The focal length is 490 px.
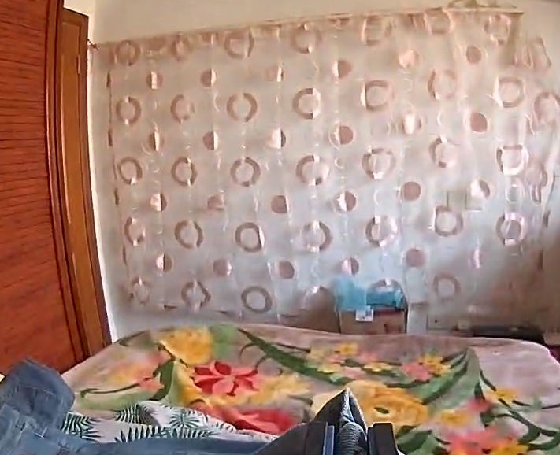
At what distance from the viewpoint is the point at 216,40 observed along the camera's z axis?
2270 millimetres

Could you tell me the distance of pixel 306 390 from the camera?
4.074 ft

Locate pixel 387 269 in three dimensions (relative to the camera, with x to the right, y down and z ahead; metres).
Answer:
(0.488, 0.189, 2.193)

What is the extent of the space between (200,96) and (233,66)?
0.213 meters

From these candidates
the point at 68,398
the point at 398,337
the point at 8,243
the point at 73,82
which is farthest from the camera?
the point at 73,82

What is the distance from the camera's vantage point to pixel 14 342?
127.2cm

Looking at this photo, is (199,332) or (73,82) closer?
(199,332)

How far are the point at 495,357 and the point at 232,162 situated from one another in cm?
148.8

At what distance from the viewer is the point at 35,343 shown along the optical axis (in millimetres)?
1365

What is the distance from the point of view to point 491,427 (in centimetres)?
95.1

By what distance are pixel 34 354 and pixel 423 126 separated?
1775 mm

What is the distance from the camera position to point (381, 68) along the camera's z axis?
210.3 centimetres

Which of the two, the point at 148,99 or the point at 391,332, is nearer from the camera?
the point at 391,332

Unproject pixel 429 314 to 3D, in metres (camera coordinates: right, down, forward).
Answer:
(0.677, 0.387, 2.117)

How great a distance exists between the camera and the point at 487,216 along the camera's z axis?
201.8 centimetres

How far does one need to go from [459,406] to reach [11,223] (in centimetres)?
134.9

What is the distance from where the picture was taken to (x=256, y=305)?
2.357 m

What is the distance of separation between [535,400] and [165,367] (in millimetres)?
1019

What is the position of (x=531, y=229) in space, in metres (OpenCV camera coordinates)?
(1.100, -0.023, 1.962)

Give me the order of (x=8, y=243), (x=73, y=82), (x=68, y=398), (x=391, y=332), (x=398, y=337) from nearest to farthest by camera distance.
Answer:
(x=68, y=398) → (x=8, y=243) → (x=398, y=337) → (x=391, y=332) → (x=73, y=82)

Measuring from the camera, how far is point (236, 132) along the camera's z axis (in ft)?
7.525

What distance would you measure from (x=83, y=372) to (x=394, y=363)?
35.87 inches

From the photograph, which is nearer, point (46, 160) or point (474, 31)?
point (46, 160)
